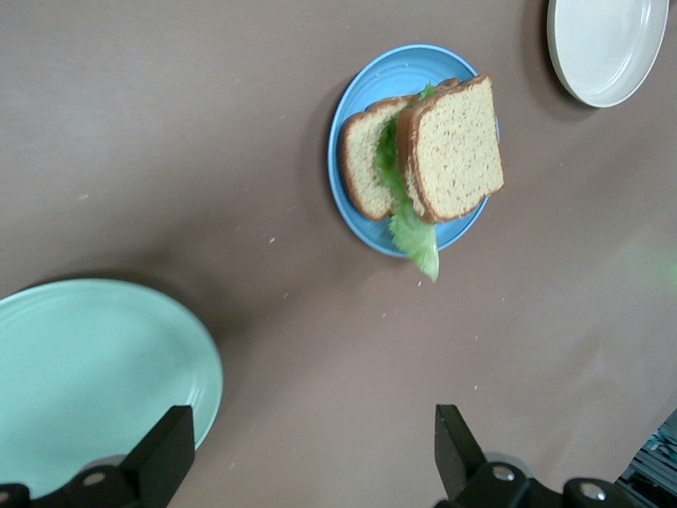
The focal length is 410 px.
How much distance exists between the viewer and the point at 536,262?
541 millimetres

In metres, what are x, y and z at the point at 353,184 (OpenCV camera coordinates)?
(0.011, -0.067, 0.373)

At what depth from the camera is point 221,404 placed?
39.0 centimetres

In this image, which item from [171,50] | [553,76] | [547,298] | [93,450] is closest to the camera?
[171,50]

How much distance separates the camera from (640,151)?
583mm

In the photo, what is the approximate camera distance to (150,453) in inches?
4.57

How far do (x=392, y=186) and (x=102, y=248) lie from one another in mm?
245

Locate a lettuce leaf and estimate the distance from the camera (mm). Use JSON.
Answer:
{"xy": [416, 227], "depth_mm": 373}

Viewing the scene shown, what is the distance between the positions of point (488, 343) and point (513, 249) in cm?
12.8

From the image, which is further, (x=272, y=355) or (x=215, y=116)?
(x=272, y=355)

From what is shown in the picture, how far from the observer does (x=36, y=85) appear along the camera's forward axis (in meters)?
0.27

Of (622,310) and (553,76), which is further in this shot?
(622,310)

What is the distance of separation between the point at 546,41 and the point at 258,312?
0.43m

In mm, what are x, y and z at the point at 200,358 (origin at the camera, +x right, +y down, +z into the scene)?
(-122, 86, 353)

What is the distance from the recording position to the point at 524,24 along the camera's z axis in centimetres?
44.1

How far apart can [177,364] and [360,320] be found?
0.607 ft

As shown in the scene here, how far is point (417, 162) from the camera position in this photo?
0.32 metres

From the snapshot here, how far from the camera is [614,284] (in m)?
0.63
